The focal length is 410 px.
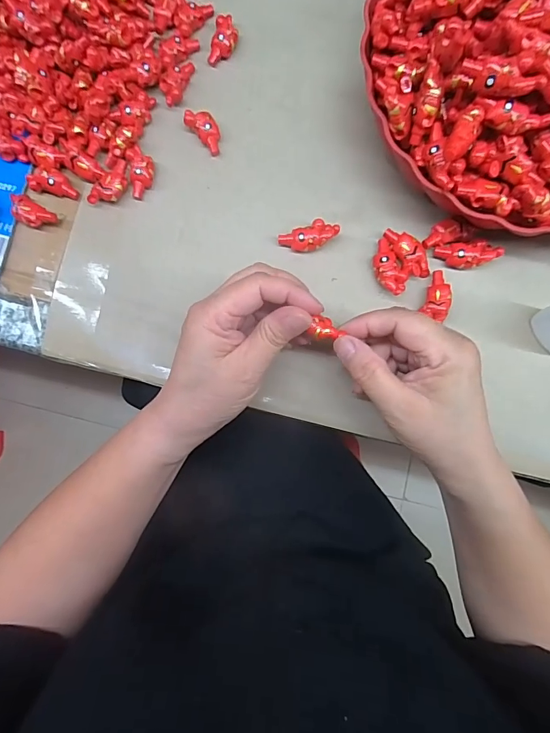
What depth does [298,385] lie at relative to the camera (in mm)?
293

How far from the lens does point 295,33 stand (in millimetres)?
316

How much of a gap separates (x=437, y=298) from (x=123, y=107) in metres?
0.268

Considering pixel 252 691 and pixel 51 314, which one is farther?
pixel 51 314

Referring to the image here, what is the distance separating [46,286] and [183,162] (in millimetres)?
140

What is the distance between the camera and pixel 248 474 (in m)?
0.353

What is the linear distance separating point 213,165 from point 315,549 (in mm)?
296

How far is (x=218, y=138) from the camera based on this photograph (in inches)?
12.08

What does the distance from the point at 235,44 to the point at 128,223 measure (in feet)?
0.543

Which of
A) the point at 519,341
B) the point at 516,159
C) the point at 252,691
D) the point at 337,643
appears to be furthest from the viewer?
the point at 519,341

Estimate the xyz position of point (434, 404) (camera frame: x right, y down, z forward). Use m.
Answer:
(0.089, 0.022, 0.226)

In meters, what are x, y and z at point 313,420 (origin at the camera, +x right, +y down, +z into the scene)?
(0.028, 0.039, 0.294)

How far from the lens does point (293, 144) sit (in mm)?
308

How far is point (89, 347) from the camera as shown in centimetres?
30.0

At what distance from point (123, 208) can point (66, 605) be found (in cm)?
27.7

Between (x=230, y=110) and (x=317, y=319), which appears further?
(x=230, y=110)

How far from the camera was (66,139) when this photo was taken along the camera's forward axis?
0.976 ft

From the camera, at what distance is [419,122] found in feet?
0.808

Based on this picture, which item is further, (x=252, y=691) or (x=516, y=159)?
(x=516, y=159)

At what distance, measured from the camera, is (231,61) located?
320 mm

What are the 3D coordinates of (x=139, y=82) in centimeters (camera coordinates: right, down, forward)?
(-10.1, -21.1, 30.0)

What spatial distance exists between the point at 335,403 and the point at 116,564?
0.615ft

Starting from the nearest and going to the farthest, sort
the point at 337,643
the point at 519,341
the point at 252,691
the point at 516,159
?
the point at 252,691 < the point at 337,643 < the point at 516,159 < the point at 519,341
